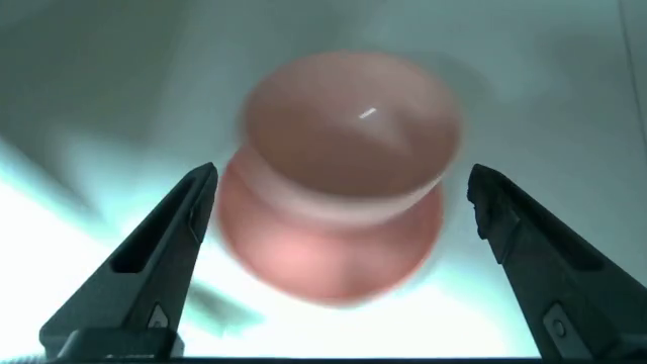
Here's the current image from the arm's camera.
How far would I have to move to get from pixel (167, 76) to pixel (229, 224) in a straight line? Use centimeters. Roughly is fine.

The estimated distance from pixel (229, 224) to pixel (167, 76) is 18 centimeters.

If you stretched a string from pixel (642, 165) straight to pixel (615, 92), how long would it be? Use centimeters. Roughly is fine.

The estimated distance from pixel (615, 92) to pixel (642, 165) is 7 centimeters.

If I'm looking through this camera, how far away is pixel (167, 76)? Use centimeters. Roughly is fine.

The distance between the lens and pixel (167, 76) is 31 centimeters.

Next: pixel (596, 259) or pixel (642, 165), which is closer to the camera?

Comparing pixel (596, 259) and pixel (642, 165), the smaller distance from the camera belongs to pixel (596, 259).

Pixel (442, 310) and pixel (615, 92): which one is nearer to the camera?

Comparing pixel (442, 310) with pixel (615, 92), the nearer to the camera is pixel (442, 310).

How far does pixel (66, 250) lie from the point of view of this shot? Use centimeters. Roughly is fine.

Pixel (66, 250) has a depth from the camera of 23 centimeters.

